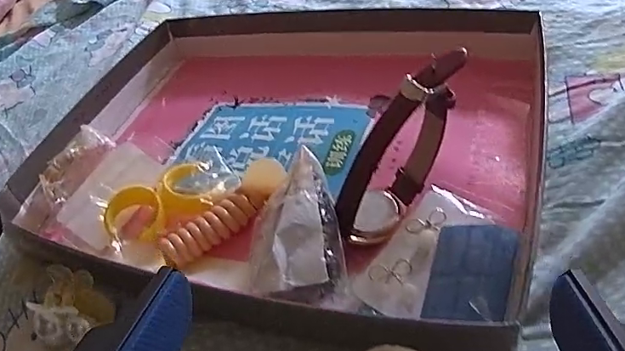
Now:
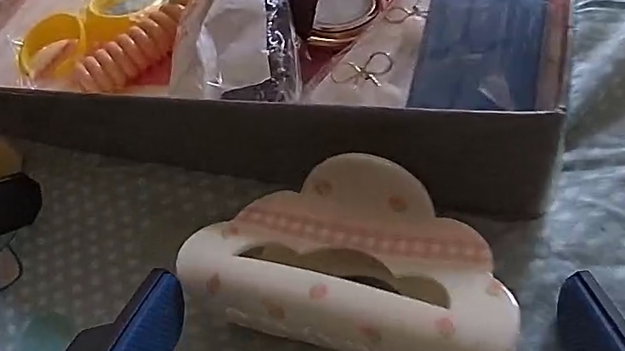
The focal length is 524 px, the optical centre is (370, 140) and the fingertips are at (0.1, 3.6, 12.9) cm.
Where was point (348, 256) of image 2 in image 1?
out of view
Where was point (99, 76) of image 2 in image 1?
[182, 251]
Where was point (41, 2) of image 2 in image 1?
[114, 166]
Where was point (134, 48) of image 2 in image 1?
[209, 228]
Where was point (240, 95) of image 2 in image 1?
[306, 291]
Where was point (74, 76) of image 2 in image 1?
[160, 247]
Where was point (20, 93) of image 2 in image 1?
[122, 266]
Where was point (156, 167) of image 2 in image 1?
[236, 327]
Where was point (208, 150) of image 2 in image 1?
[280, 325]
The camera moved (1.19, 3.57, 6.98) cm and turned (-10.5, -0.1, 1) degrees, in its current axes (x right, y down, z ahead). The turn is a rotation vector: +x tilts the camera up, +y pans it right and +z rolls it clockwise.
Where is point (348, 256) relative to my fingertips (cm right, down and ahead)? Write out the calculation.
Same point in image 1: out of view, so can't triangulate
Depth by eye: about 10.8 cm
Right of the camera = (x - centre x) * depth / focal length = (348 - 370) * 10.8 / 524 = -0.5 cm
Down from the camera = (y - centre y) * depth / focal length = (256 - 140) * 10.8 / 524 = 2.4 cm
Offset = (right, down, depth) - fingertips = (-0.5, 2.4, 10.8) - (0.1, 3.6, 12.9) = (-0.6, -1.2, -2.1) cm
Between the fingers? maybe
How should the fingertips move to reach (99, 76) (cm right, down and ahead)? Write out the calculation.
Same point in image 1: (182, 251)
Lens distortion: too large to triangulate
Depth by eye: about 18.1 cm
Right of the camera: about -10.4 cm
Down from the camera: about -2.4 cm
Offset = (right, down, depth) - fingertips = (-10.4, -2.4, 18.1) - (0.1, 3.6, 12.9) = (-10.5, -6.0, 5.2) cm
Between the fingers? no
